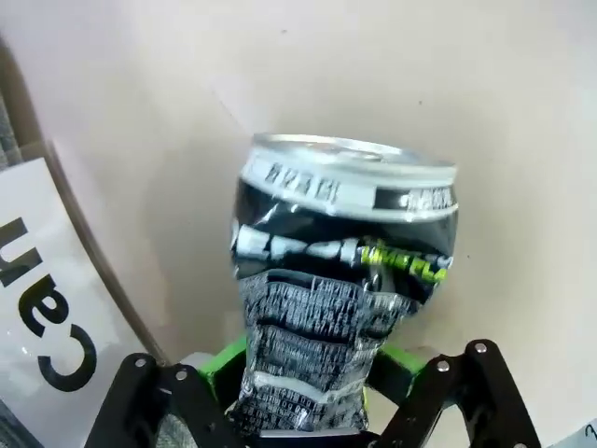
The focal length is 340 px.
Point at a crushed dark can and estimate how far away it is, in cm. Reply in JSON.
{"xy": [345, 223], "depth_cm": 6.9}
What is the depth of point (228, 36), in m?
0.10
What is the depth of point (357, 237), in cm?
7.1
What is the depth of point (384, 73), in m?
0.10
